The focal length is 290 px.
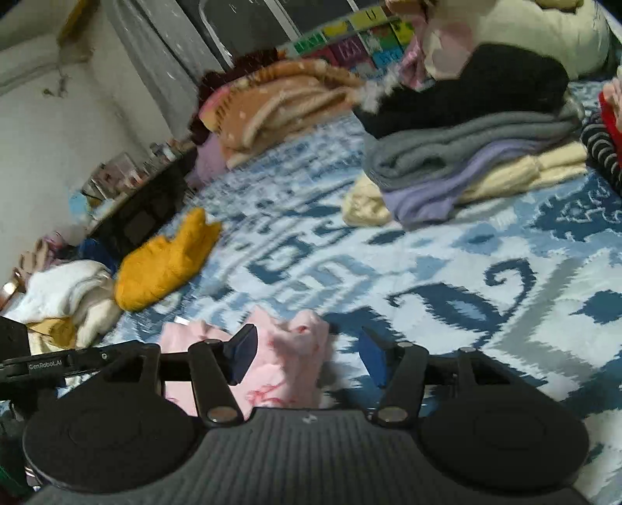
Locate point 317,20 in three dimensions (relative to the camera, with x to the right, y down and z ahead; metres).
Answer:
(0.055, -1.296, 1.151)

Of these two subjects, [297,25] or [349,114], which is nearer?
[349,114]

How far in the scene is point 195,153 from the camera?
171.5cm

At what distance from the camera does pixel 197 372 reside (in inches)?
2.95

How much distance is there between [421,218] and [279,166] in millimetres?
580

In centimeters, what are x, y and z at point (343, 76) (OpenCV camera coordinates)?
(15.7, -80.2, 106.1)

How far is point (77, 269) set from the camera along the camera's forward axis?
474 mm

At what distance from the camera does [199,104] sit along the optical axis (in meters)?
1.057

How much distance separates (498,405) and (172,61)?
2.026 metres

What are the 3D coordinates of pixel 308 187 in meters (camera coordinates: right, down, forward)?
(0.002, -0.128, 0.482)

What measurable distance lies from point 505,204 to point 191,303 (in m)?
0.377

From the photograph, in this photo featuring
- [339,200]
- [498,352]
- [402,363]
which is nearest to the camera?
[402,363]

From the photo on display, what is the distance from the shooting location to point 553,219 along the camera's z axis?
16.9 centimetres

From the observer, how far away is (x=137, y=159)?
191.4cm

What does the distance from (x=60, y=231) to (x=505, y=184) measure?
5.516 ft

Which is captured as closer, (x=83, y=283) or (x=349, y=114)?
(x=83, y=283)

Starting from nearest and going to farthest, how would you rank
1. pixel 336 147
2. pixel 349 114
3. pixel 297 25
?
pixel 336 147 → pixel 349 114 → pixel 297 25

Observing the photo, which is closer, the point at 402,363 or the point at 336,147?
the point at 402,363

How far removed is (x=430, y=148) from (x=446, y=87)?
9.0cm

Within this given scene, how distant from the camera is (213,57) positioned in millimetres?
1341

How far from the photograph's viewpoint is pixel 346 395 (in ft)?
0.535

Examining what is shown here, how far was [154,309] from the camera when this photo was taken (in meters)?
0.414

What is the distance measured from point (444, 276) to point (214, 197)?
31.45 inches
